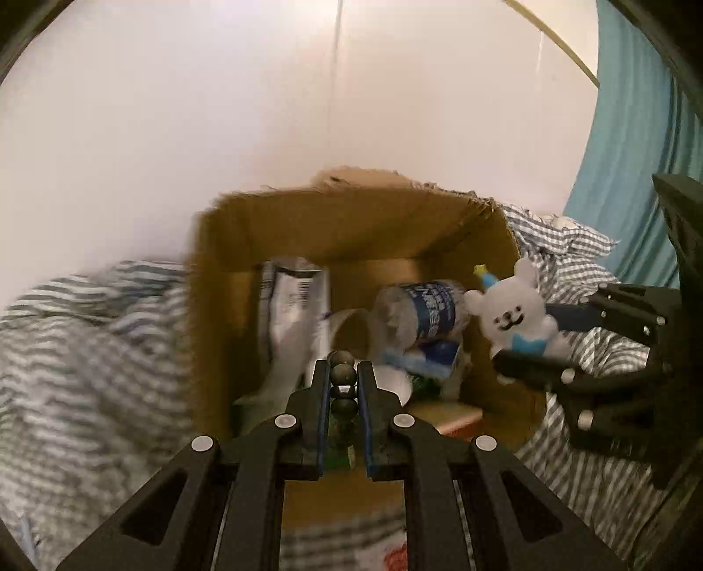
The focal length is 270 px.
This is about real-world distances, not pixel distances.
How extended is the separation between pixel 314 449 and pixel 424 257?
10.76 inches

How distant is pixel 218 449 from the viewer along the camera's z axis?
66mm

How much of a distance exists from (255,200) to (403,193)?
10.6 centimetres

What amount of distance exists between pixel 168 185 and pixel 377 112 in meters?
0.271

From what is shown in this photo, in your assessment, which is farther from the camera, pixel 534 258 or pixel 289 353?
pixel 534 258

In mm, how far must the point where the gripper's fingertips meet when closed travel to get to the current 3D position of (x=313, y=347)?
97

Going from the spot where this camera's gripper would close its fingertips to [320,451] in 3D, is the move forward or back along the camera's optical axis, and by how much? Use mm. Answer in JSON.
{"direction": "back", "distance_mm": 60}

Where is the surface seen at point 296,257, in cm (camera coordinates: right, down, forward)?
(-4.4, -4.0, 25.6)

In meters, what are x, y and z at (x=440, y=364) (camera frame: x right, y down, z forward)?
(0.093, 0.062, 0.237)

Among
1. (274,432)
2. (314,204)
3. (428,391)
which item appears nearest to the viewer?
(274,432)

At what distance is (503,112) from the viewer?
0.274 metres

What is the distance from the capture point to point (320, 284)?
252 mm

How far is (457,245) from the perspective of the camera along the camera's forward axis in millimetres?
268

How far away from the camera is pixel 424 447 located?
6.6 centimetres

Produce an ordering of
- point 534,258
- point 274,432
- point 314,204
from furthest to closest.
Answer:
point 534,258, point 314,204, point 274,432

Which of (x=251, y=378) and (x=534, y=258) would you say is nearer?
(x=251, y=378)

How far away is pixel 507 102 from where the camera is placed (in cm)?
26.0

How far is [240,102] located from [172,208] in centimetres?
16.1

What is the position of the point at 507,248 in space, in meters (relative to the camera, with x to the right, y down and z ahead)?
(0.149, -0.045, 0.207)

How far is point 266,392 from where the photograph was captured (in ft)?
0.656

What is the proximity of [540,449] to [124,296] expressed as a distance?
0.588 meters

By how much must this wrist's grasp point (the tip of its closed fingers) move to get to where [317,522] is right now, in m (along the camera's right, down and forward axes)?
(-0.017, 0.118, 0.007)

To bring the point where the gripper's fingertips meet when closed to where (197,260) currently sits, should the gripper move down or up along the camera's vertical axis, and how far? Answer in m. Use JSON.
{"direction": "up", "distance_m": 0.060}

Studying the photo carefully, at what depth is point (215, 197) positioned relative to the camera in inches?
11.91

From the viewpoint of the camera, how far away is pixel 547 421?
0.809 feet

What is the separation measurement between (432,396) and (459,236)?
0.553ft
